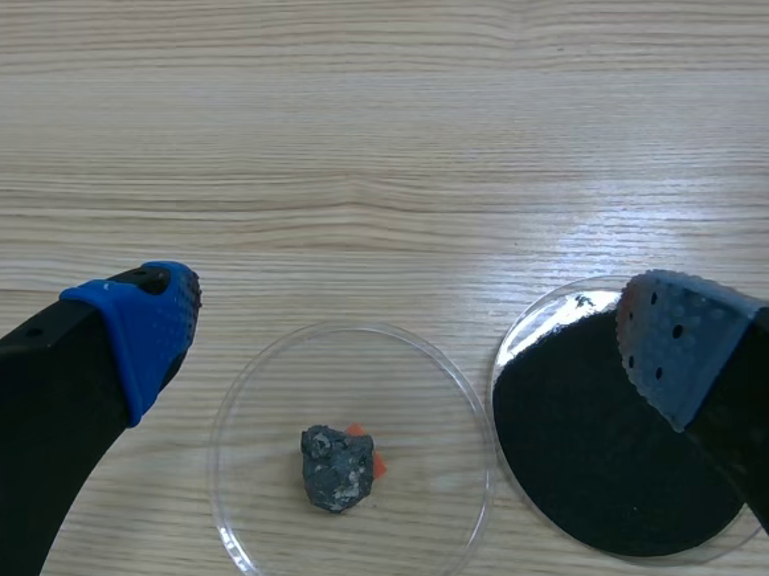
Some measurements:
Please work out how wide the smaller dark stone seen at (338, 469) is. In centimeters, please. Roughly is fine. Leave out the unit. 2
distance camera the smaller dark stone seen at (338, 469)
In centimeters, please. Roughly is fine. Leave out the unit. 16
